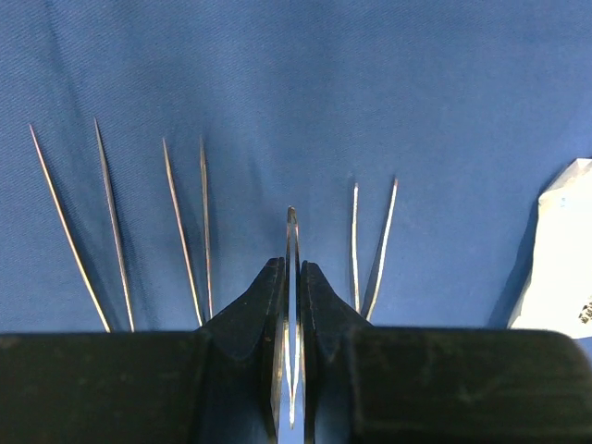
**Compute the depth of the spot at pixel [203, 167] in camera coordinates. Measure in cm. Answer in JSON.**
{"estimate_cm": 13.5}

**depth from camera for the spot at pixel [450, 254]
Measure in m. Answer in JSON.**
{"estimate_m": 0.174}

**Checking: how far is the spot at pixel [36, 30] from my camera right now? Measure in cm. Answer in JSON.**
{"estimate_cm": 10.8}

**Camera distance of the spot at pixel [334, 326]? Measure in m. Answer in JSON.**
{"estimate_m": 0.087}

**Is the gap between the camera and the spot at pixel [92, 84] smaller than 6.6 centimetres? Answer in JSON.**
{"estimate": false}

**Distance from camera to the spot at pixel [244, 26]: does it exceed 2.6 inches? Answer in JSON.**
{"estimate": true}

